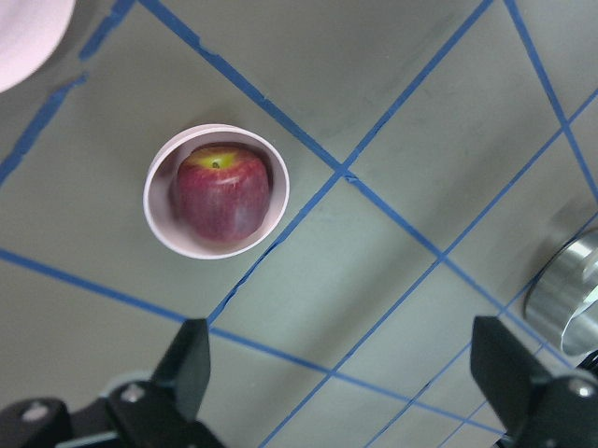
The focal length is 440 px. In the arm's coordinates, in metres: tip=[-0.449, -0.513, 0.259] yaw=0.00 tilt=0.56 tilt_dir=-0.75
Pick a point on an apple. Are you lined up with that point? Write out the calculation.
Apple: at (222, 186)
Going straight down, the gripper lands at: (192, 111)
Offset right in the picture ~ 0.004 m
Offset up in the picture ~ -0.040 m
Picture right, in the arm's axes = (cos(yaw), sin(yaw)) = (cos(0.00), sin(0.00)) = (1.000, 0.000)
Picture up, in the arm's axes = (-sin(yaw), cos(yaw)) = (0.000, 1.000)
Move = offset right * picture right + offset up * picture up = 0.004 * (1.000, 0.000) + (-0.040) * (0.000, 1.000) = (0.004, -0.040) m
New position = tip + move = (-0.449, -0.513) + (0.004, -0.040) = (-0.445, -0.553) m
Length of the move = sqrt(0.004**2 + (-0.040)**2) = 0.040 m
Lined up (within 0.02 m)? 0.040 >= 0.02, so no
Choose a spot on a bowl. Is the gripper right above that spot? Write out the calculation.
Bowl: at (173, 232)
Going straight down, the gripper lands at: (192, 111)
Offset right in the picture ~ -0.039 m
Offset up in the picture ~ -0.088 m
Picture right, in the arm's axes = (cos(yaw), sin(yaw)) = (cos(0.00), sin(0.00)) = (1.000, 0.000)
Picture up, in the arm's axes = (-sin(yaw), cos(yaw)) = (0.000, 1.000)
Move = offset right * picture right + offset up * picture up = -0.039 * (1.000, 0.000) + (-0.088) * (0.000, 1.000) = (-0.039, -0.088) m
New position = tip + move = (-0.449, -0.513) + (-0.039, -0.088) = (-0.488, -0.601) m
Length of the move = sqrt((-0.039)**2 + (-0.088)**2) = 0.096 m
Lined up (within 0.02 m)? 0.096 >= 0.02, so no
